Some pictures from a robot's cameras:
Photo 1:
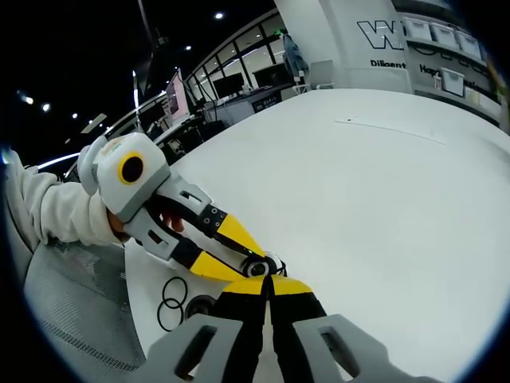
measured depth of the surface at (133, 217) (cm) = 13
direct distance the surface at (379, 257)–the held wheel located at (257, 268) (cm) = 11
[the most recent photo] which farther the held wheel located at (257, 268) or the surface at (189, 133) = surface at (189, 133)
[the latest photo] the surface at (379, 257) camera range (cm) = 12
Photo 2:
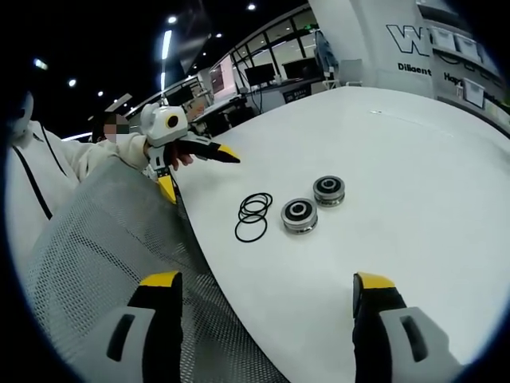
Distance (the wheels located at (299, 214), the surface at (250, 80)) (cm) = 283
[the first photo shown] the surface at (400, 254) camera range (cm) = 11
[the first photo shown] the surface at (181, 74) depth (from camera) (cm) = 52
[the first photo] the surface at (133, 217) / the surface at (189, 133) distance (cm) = 351
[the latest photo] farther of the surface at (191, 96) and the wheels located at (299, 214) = surface at (191, 96)
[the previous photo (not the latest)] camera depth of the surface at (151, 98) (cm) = 380
